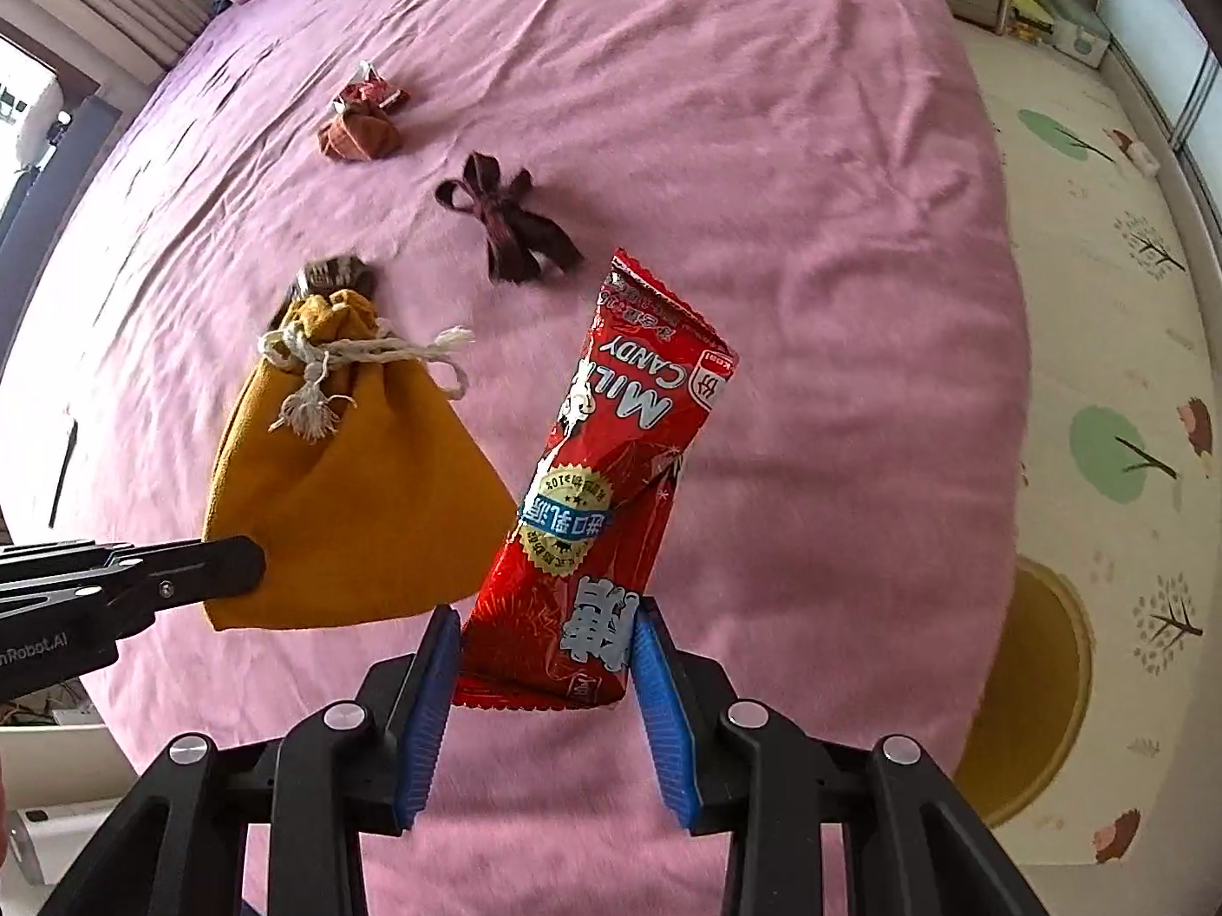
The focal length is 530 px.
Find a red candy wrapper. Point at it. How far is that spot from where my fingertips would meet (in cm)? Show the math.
Where the fingertips would meet: pixel (546, 628), depth ≈ 12.9 cm
Red candy wrapper: pixel (546, 637), depth ≈ 11.4 cm
Ahead = object depth - fingertip depth = 11.4 - 12.9 = -1.5 cm
Right of the fingertips ≈ 0.0 cm
Down from the fingertips ≈ -0.2 cm
Straight-line distance = sqrt(ahead^2 + right^2 + down^2) = sqrt((-1.5)^2 + 0.0^2 + (-0.2)^2) = 1.5 cm
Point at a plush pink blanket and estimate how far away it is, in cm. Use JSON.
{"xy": [740, 93], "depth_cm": 25.2}
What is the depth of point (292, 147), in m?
0.425
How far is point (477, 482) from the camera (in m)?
0.190
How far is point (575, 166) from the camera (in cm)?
28.1
